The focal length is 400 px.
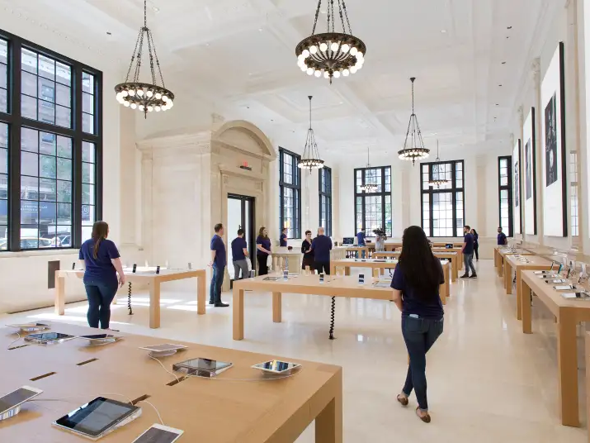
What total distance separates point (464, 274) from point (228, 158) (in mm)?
8432

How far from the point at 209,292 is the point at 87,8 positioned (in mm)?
6565

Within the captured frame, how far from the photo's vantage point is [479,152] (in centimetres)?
1994

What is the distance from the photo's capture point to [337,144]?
19701mm

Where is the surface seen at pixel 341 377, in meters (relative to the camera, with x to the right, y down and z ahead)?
(0.24, 0.82, 2.12)

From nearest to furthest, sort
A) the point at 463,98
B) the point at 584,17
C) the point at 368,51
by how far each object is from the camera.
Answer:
the point at 584,17, the point at 368,51, the point at 463,98

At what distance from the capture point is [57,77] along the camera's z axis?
8631 mm

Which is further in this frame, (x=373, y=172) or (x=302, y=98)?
(x=373, y=172)

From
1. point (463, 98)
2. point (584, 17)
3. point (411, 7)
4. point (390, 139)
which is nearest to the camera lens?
point (584, 17)

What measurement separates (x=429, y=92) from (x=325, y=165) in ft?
29.3

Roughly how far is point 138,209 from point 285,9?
6040 millimetres

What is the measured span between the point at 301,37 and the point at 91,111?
516cm

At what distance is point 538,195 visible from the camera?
9423mm

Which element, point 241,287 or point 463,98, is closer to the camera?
point 241,287

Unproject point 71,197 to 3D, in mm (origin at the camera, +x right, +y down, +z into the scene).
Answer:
(-4943, -520, 8849)

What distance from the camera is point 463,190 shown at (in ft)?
68.2

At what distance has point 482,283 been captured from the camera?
36.9 ft

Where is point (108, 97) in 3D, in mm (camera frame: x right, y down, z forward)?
(-4421, -2945, 9489)

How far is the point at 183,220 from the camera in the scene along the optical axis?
10.2 meters

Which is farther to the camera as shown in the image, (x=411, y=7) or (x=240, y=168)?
(x=240, y=168)

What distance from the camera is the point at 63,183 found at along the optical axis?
8717mm

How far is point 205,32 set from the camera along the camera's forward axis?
28.3 feet

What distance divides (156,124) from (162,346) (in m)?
9.21
